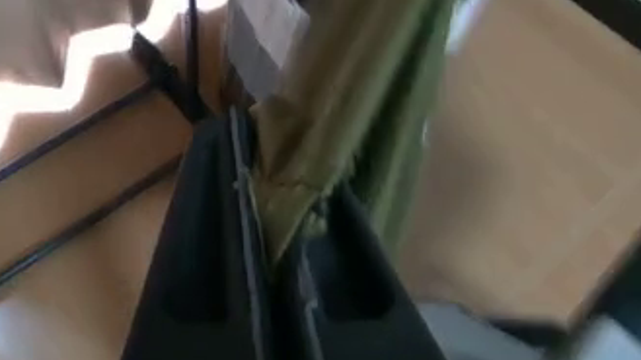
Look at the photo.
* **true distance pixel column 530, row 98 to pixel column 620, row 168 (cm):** 20.7
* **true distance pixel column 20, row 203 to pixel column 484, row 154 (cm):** 85.6
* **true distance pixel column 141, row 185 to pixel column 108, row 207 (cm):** 6.8
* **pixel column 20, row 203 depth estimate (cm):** 102.5
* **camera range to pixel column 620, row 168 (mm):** 1332
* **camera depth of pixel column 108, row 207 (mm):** 1049
